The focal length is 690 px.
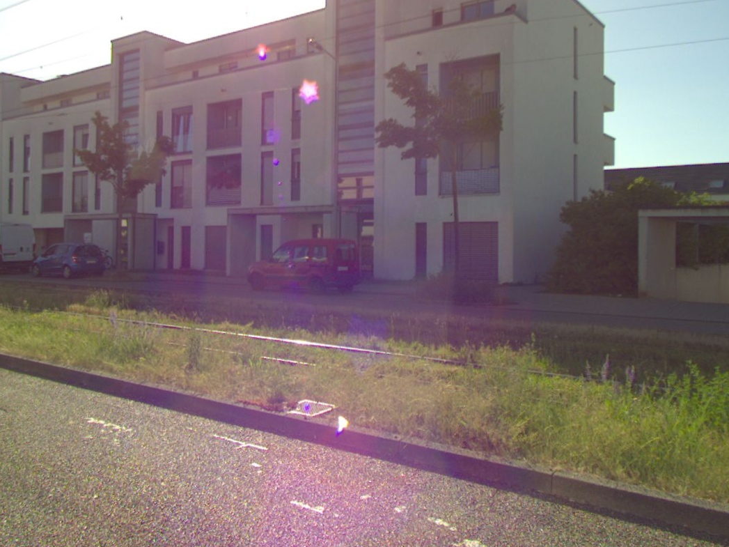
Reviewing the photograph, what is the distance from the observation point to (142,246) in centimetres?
3394

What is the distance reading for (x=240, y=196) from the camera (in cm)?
3353

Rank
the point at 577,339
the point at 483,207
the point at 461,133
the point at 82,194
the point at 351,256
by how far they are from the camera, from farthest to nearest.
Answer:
the point at 82,194 → the point at 483,207 → the point at 351,256 → the point at 461,133 → the point at 577,339

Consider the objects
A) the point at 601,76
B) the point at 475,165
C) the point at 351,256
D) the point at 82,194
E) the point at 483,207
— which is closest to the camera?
the point at 351,256

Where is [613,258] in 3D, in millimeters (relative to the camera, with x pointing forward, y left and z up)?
(22986, -7712, 502)

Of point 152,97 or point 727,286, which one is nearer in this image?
point 727,286

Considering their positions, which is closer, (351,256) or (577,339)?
(577,339)

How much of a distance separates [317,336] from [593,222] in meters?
15.7

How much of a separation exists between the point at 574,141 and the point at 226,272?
16.5 meters

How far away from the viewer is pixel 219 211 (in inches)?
1351

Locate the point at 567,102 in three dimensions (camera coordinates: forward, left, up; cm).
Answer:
(3147, -886, 736)

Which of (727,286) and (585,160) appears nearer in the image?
(727,286)

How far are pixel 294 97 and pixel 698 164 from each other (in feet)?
175

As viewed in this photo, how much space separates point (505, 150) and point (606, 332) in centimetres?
1491

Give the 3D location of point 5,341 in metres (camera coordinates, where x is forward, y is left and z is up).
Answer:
(8.29, 4.49, -0.84)

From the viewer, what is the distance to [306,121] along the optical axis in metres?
31.2

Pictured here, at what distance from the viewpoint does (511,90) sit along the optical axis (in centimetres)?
2616

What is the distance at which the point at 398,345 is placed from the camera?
34.4 ft

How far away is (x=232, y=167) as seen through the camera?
110 feet

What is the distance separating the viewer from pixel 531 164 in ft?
91.0

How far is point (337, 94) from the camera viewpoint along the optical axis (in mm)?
26097

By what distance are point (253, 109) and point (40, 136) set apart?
18764mm

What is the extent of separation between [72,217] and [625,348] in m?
37.6
